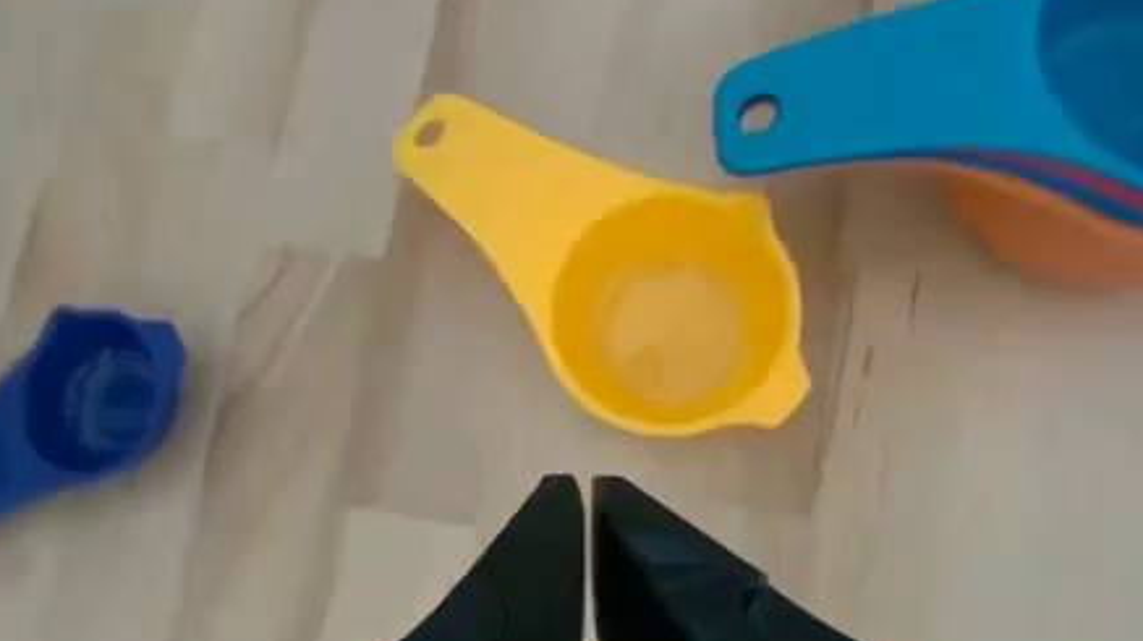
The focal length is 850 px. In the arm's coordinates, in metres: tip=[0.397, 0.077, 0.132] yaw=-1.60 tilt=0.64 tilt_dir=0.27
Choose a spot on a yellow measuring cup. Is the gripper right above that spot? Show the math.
Yellow measuring cup: at (642, 262)
Going straight down, the gripper lands at: (654, 546)
Gap right in the picture ≈ 0.000 m
Gap up in the picture ≈ 0.077 m
Picture right, in the arm's axes = (cos(yaw), sin(yaw)) = (cos(-1.60), sin(-1.60)) = (-0.029, -1.000)
Picture up, in the arm's axes = (-sin(yaw), cos(yaw)) = (1.000, -0.029)
Move = gap right × picture right + gap up × picture up = 0.000 × (-0.029, -1.000) + 0.077 × (1.000, -0.029) = (0.077, -0.002) m
Goal = tip + move = (0.397, 0.077) + (0.077, -0.002) = (0.474, 0.075) m
Length of the move = √(0.077² + (-0.002)²) = 0.077 m
Lined up (within 0.02 m)? 0.077 ≥ 0.02, so no
